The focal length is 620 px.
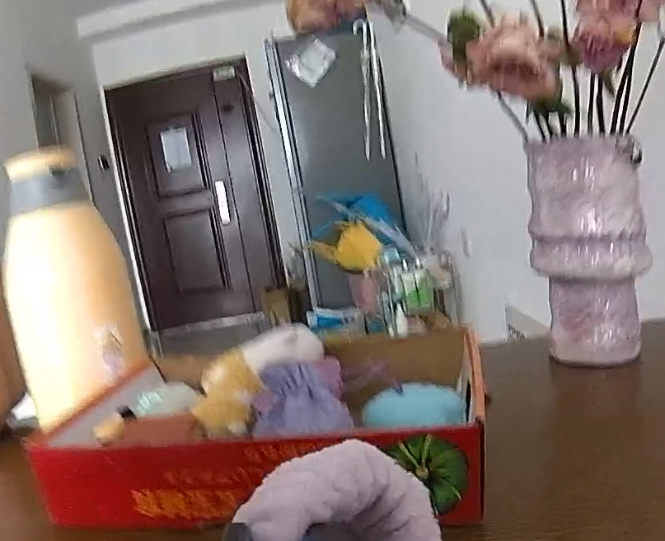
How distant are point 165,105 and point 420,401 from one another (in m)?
4.71

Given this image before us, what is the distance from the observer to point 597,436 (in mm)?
449

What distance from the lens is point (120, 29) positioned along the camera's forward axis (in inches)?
175.12

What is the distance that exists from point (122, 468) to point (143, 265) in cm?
469.1

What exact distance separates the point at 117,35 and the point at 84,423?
190.06 inches

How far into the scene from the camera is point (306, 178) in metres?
3.20

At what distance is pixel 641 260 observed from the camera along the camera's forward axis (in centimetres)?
58.9

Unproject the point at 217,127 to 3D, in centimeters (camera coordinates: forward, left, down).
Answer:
(478.0, 88.7, -116.5)

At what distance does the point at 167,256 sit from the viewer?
15.977ft

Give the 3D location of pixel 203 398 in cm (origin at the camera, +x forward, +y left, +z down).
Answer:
(54.3, 11.7, 11.6)

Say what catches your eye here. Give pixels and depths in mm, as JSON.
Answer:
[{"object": "lilac fuzzy cloth", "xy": [348, 499], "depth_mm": 139}]

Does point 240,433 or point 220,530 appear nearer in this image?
point 220,530

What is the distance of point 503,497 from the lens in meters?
0.38

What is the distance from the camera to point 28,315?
582 millimetres

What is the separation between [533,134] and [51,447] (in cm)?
120.6

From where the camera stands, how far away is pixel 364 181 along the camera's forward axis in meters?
3.20

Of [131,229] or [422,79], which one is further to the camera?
[131,229]
